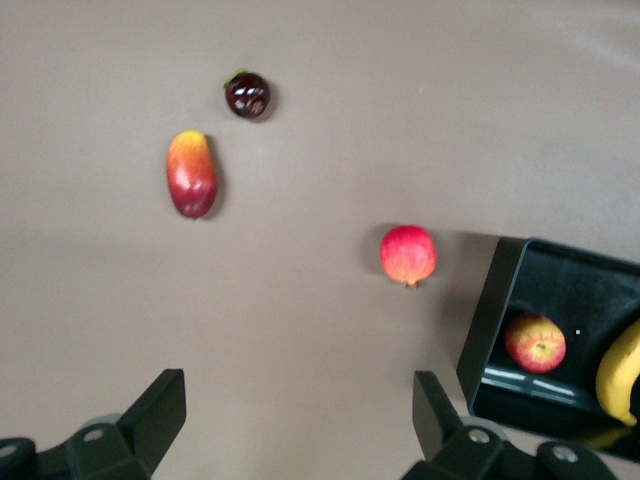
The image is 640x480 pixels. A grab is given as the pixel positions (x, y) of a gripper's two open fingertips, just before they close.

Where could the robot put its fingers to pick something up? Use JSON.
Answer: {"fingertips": [[380, 273], [433, 232]]}

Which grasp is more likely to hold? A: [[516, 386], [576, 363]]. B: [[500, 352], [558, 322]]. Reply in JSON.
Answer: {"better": "B", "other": "misses"}

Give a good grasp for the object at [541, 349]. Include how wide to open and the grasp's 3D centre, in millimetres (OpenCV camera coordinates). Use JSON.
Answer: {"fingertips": [[507, 362], [554, 316]], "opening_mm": 90, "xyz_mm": [287, 132, 532]}

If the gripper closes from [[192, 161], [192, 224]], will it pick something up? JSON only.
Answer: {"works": false, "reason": "finger_hits_object"}

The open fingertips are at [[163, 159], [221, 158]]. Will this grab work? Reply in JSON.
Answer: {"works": true}

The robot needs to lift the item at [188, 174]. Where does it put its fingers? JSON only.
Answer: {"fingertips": [[167, 191], [225, 175]]}

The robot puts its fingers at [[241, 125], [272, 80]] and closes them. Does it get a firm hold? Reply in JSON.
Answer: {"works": true}

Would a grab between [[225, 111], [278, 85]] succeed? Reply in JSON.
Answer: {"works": true}

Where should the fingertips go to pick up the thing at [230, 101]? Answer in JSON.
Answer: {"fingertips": [[232, 121], [269, 74]]}

